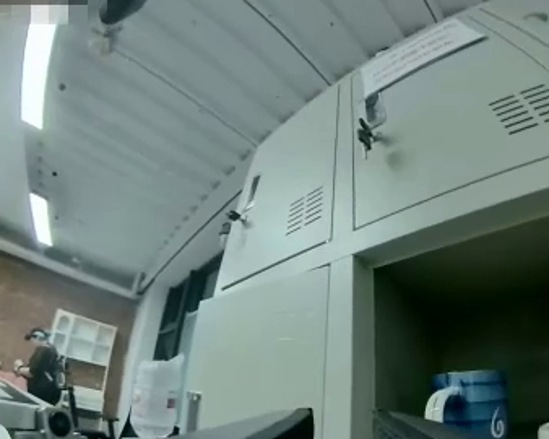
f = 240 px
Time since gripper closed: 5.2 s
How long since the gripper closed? 5.2 s
Is the spot at 389,85 less than 6 in out from the lens? no
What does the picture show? A tilted, low view of pale metal lockers with keys in their locks, a blue mug in an open compartment, and a person in dark clothes in the background under strip lights.
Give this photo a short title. Looking up at office lockers
The blue mug at 470,402 — depth? I'd say 4.7 in.
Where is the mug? in the open cabinet compartment
